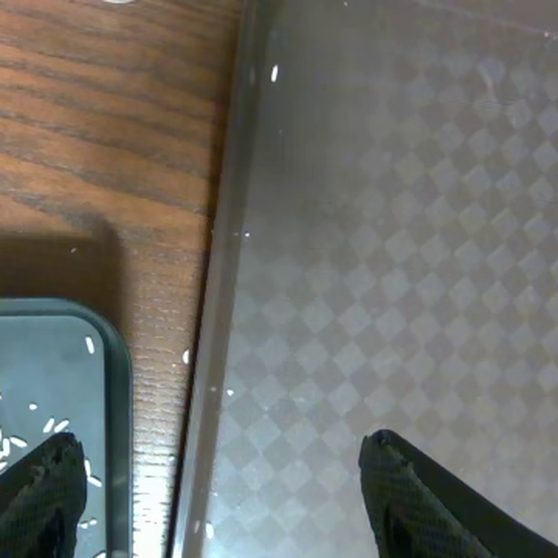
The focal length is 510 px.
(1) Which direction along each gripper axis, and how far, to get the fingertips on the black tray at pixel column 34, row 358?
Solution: Left by 2.9 in, down by 1.7 in, forward by 3.7 in.
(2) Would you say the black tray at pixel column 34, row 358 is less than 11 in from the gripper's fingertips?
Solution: Yes.
